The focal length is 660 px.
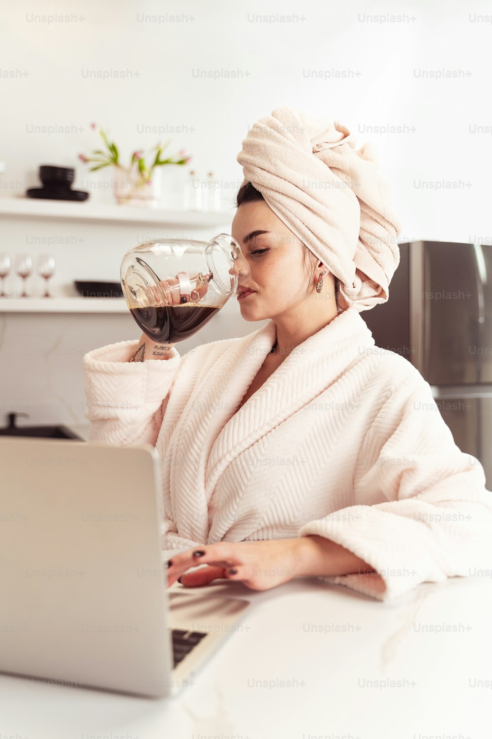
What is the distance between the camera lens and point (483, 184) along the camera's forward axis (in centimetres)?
367

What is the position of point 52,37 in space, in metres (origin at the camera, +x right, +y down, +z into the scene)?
(-0.86, -1.48, 2.94)

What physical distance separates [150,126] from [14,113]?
612 mm

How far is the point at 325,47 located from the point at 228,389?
2.70m

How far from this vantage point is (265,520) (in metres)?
1.22

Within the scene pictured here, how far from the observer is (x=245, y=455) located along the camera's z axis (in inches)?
48.8

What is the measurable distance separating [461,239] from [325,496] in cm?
284

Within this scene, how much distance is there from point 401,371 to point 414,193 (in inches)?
105

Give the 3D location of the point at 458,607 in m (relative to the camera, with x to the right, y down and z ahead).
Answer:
(0.27, 0.30, 0.84)

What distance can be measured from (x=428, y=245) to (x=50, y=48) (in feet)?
6.16

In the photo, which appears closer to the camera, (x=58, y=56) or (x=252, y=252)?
(x=252, y=252)

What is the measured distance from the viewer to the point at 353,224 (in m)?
1.40

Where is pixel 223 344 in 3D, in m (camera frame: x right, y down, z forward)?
(-0.06, -0.06, 1.61)

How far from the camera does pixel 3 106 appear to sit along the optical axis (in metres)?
2.88

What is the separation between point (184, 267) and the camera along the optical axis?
117 centimetres

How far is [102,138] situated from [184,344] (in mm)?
1033

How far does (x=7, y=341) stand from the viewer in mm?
2980

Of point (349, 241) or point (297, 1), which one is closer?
point (349, 241)

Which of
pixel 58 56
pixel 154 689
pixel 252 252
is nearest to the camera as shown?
pixel 154 689

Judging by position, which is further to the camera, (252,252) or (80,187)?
(80,187)

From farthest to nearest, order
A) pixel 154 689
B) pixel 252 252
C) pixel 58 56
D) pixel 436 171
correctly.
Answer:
pixel 436 171
pixel 58 56
pixel 252 252
pixel 154 689

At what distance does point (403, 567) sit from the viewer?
2.82 ft

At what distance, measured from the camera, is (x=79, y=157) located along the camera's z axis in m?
2.99
